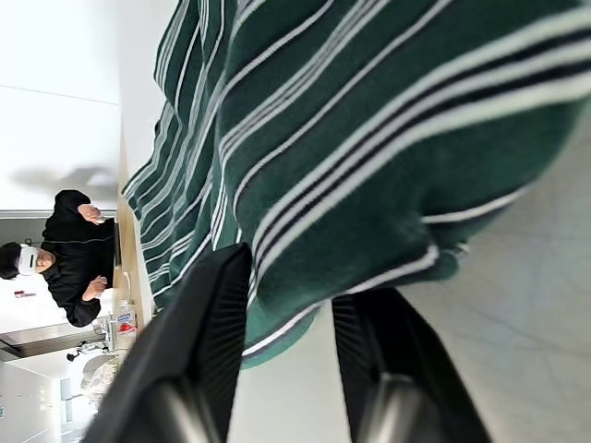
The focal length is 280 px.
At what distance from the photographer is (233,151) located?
0.107 meters

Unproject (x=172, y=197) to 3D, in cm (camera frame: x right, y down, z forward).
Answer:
(-11.2, -3.6, 25.1)

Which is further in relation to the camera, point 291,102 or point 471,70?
point 291,102

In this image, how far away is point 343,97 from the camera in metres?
0.078

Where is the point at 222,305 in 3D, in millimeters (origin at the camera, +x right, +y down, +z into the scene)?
(-17, 16, 64)

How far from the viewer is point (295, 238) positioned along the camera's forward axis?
77 millimetres

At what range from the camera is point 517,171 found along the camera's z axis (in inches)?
2.56

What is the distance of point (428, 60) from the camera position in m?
0.068

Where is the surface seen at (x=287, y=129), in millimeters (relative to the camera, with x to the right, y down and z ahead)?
(-3, -35, 90)

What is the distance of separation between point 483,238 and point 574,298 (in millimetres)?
24

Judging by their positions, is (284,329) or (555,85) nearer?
(555,85)

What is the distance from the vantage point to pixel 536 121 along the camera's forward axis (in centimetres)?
6.1

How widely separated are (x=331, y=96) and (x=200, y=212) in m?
0.136

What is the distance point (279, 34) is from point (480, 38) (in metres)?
0.062

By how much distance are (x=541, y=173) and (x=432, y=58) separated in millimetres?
37

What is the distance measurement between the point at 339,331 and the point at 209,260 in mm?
38

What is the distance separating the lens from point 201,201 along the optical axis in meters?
0.193

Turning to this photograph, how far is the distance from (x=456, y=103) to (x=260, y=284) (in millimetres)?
71

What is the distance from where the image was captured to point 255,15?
0.321 feet

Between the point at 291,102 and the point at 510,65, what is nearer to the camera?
the point at 510,65

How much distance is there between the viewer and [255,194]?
9.4cm
